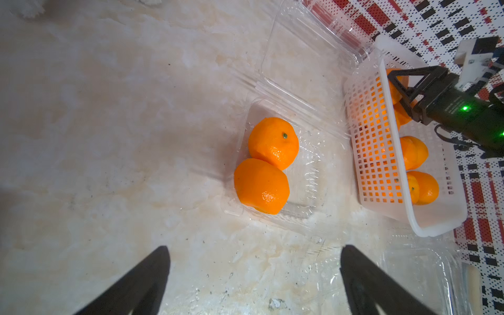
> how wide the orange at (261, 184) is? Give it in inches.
roughly 2.1in
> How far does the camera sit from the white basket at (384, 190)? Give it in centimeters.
It's 31.4cm away.
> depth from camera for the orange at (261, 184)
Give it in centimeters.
Close to 21.0cm.
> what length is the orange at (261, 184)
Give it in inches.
That's around 2.9in.
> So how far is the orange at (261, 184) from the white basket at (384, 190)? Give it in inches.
It's about 9.7in.
